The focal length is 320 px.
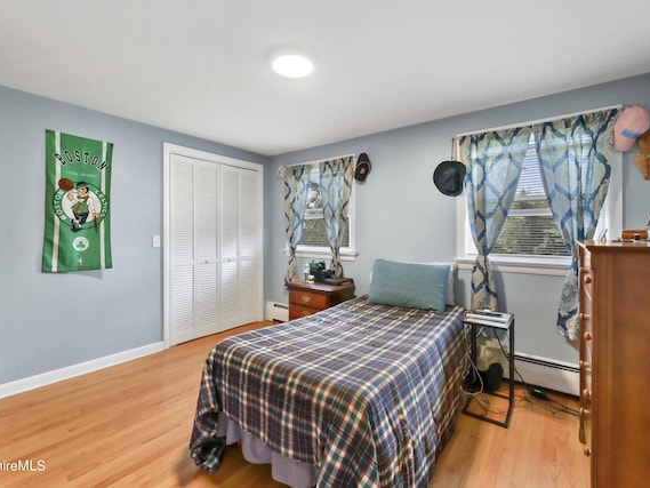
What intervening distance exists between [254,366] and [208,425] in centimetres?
48

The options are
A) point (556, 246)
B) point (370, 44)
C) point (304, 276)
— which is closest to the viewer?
point (370, 44)

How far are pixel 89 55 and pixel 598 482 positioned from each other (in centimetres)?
338

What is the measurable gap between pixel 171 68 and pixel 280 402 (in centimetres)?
218

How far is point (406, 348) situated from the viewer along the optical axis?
71.6 inches

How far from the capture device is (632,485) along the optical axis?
1.19 m

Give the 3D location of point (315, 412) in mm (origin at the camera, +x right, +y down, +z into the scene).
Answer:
(-39, 731, 1382)

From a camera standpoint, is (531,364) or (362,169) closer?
(531,364)

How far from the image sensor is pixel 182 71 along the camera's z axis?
216 cm

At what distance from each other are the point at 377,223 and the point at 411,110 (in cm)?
118

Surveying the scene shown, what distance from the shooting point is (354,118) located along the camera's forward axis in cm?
303

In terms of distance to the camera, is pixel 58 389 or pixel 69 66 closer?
pixel 69 66

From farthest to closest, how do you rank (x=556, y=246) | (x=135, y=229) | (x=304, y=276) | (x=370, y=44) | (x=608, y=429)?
1. (x=304, y=276)
2. (x=135, y=229)
3. (x=556, y=246)
4. (x=370, y=44)
5. (x=608, y=429)

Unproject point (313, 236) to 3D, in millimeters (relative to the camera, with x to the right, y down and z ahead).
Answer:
(-148, -106, 4168)

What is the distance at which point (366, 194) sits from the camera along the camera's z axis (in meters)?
3.56

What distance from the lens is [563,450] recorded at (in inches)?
73.7

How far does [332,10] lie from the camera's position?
159 cm

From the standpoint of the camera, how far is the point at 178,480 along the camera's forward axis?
64.8 inches

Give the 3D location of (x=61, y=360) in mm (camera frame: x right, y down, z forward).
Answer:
(-2278, 1006, 2739)

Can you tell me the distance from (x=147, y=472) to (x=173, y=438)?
0.98 feet

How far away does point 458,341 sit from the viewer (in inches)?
91.1

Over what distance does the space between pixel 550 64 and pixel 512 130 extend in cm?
64

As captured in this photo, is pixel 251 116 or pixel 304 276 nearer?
pixel 251 116
